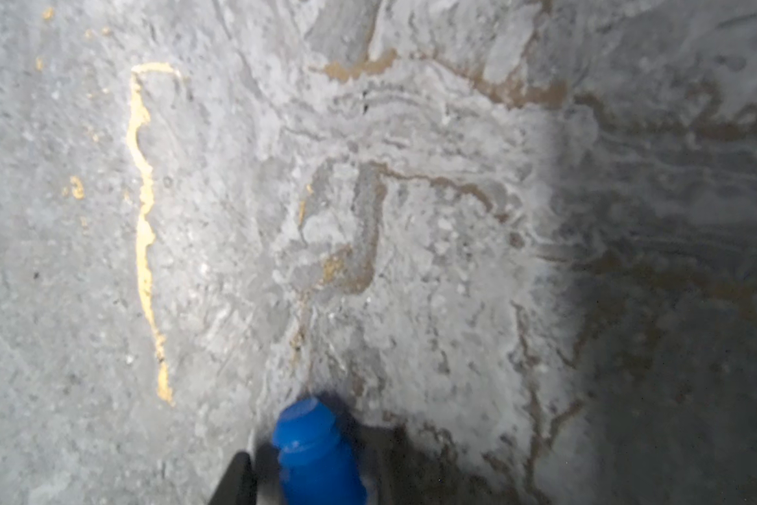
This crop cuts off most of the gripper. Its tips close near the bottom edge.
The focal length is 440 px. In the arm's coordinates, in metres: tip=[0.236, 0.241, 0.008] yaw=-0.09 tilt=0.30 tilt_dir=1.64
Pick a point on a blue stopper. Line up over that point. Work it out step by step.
Blue stopper: pixel (325, 493)
Spot straight below the gripper: (325, 482)
Offset right in the image ≈ 0.001 m
Offset up in the image ≈ 0.005 m (as if seen from straight overhead; perspective puts the point's pixel below the landing spot)
Image right, in the arm's axes = (cos(yaw), sin(yaw)) = (cos(-0.09), sin(-0.09)) = (0.996, -0.090)
Image up, in the arm's axes = (-sin(yaw), cos(yaw)) = (0.090, 0.996)
Move = offset right × image right + offset up × image up = 0.001 × (0.996, -0.090) + 0.005 × (0.090, 0.996) = (0.001, 0.005) m
Target = tip + move = (0.236, 0.241) + (0.001, 0.005) = (0.237, 0.246) m
Distance to move = √(0.001² + 0.005²) = 0.005 m
Already lined up (within 0.02 m)? 0.005 < 0.02, so yes
